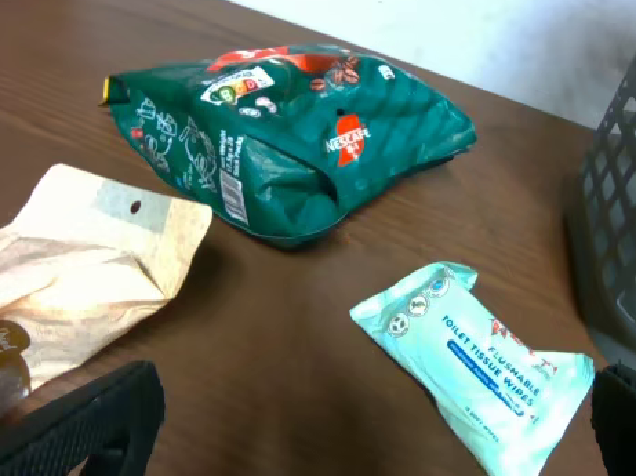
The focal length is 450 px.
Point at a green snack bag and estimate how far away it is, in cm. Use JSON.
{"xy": [282, 130], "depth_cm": 27.6}
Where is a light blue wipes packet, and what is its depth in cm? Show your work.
Position in the image: (508, 391)
Endpoints: (414, 273), (560, 439)
Span in pixels = sqrt((560 - 414)^2 + (439 - 273)^2) = 221 px
Actual span: about 11.5 cm
Distance from the camera = focal length * actual span / span in pixels = 450 * 11.5 / 221 = 23.4 cm
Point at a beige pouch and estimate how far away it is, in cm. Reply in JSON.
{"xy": [48, 287], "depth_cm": 19.1}
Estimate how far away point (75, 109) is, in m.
0.353
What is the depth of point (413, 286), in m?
0.269
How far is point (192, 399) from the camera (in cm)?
22.0
